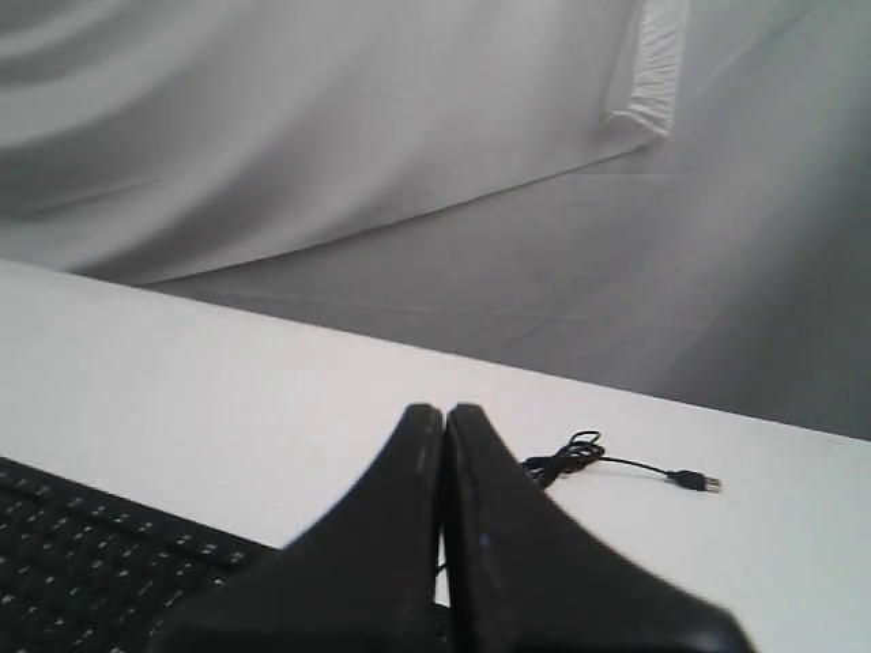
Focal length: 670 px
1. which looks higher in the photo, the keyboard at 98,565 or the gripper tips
the gripper tips
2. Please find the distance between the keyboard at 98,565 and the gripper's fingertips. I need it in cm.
roughly 34.4 cm
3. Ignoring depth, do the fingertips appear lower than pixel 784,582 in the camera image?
no
